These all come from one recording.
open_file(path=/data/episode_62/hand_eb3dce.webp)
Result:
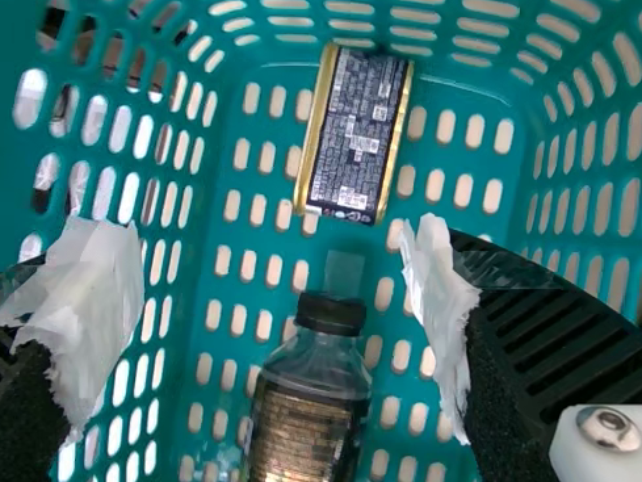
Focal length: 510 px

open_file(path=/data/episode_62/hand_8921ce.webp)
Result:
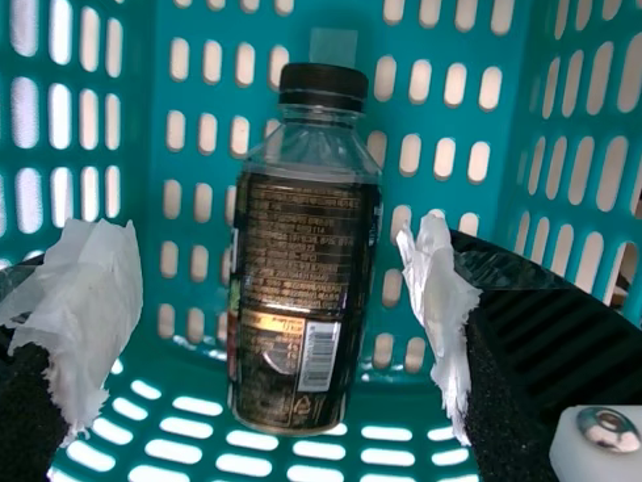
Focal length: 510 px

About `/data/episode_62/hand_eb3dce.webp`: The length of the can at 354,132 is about 0.093 metres.
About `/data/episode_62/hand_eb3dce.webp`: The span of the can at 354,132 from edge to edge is 0.050 metres.
